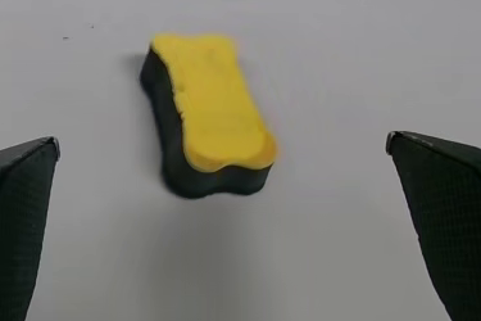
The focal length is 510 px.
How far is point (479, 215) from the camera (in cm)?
7.4
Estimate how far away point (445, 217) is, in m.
0.08
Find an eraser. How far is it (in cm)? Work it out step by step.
Pixel: (219, 148)
Opposite edges: (156, 125), (254, 102)
Apparent size = √((254 - 156)² + (125 - 102)²) = 101 px
Actual size ≈ 3.5 cm
Distance = focal length × actual size / apparent size = 510 × 3.5 / 101 = 17.7 cm
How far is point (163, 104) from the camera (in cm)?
18.1
